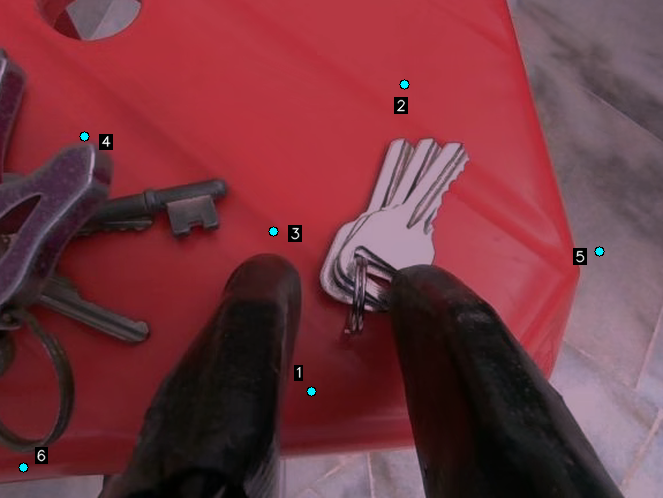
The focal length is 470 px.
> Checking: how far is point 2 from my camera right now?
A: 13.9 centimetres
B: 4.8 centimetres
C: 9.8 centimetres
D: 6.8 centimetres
A
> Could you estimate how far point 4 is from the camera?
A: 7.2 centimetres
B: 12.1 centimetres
B
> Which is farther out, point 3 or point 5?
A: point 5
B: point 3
A
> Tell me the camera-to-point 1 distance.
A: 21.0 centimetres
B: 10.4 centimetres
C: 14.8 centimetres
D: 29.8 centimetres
B
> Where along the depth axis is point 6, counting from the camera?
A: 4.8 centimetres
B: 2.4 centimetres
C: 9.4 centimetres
C
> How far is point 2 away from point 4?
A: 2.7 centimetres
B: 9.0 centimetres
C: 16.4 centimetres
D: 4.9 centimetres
B
